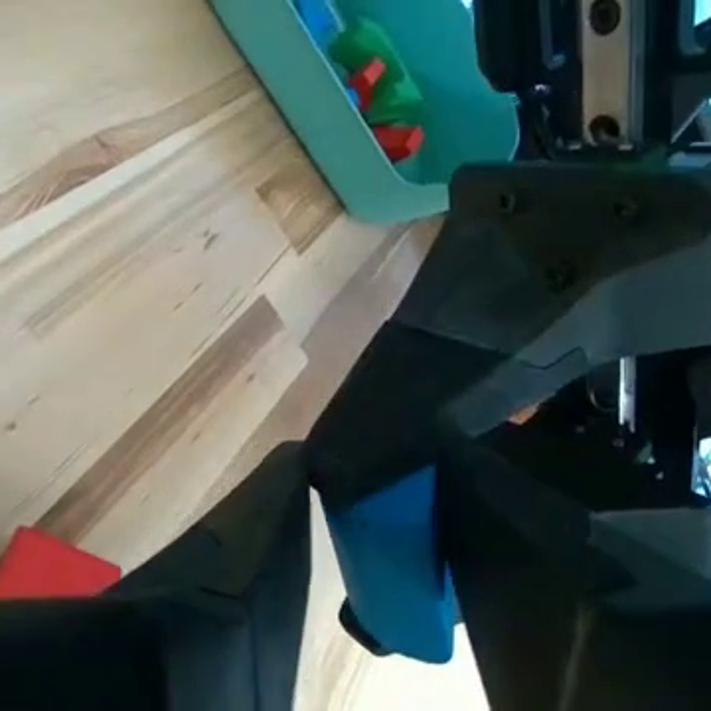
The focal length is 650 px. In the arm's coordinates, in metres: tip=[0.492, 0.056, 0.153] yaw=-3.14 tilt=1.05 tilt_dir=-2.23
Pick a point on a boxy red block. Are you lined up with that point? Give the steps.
Boxy red block: pixel (48, 569)
Spot straight below the gripper: (24, 534)
Error right in the image: about 0.009 m
Error up in the image: about -0.010 m
Image right, in the arm's axes = (cos(yaw), sin(yaw)) = (cos(-3.14), sin(-3.14)) = (-1.000, -0.002)
Image up, in the arm's axes = (-sin(yaw), cos(yaw)) = (0.002, -1.000)
Move = error right * image right + error up * image up = 0.009 * (-1.000, -0.002) + (-0.010) * (0.002, -1.000) = (-0.009, 0.010) m
Target = tip + move = (0.492, 0.056) + (-0.009, 0.010) = (0.483, 0.066) m
Length of the move = sqrt((-0.009)^2 + 0.010^2) = 0.013 m
Lined up (within 0.02 m)? 0.013 < 0.02, so yes
